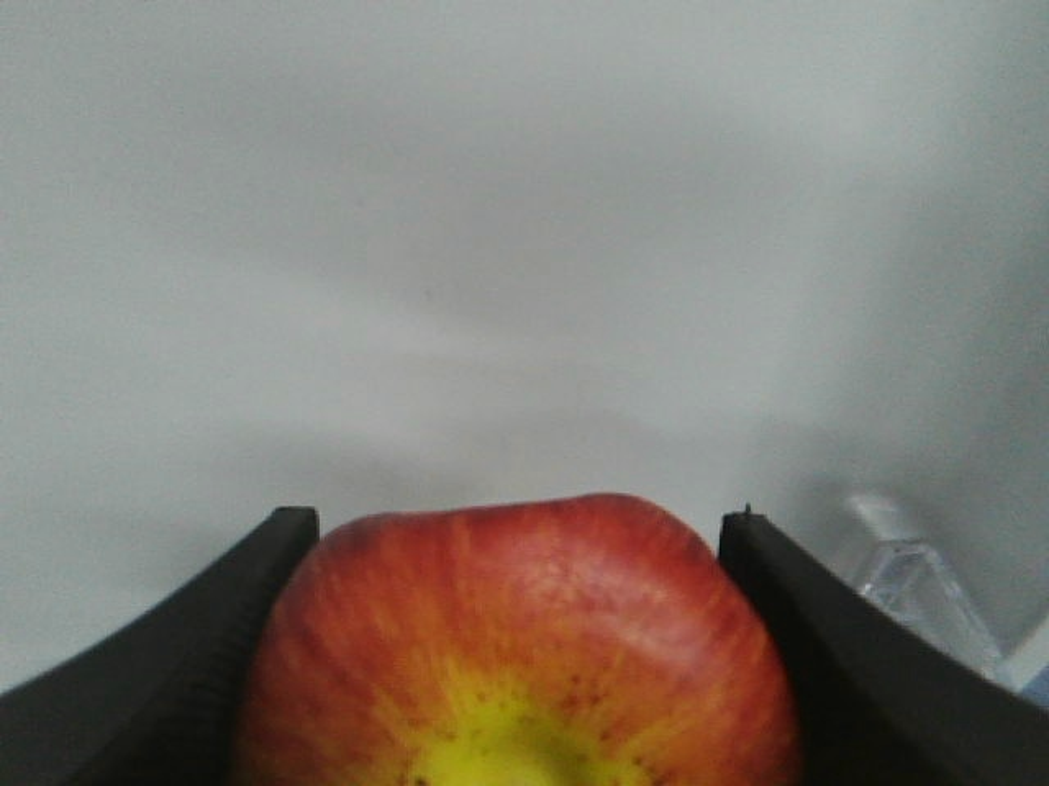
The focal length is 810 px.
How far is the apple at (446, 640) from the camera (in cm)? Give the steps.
Real size ~ 5.6 cm
Edges: (261, 640), (771, 640)
Apparent size = 771 - 261 = 510 px
Depth = focal length * real size / apparent size = 810 * 5.6 / 510 = 8.9 cm
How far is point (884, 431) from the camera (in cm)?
17.6
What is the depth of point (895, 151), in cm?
15.0
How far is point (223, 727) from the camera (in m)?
0.083
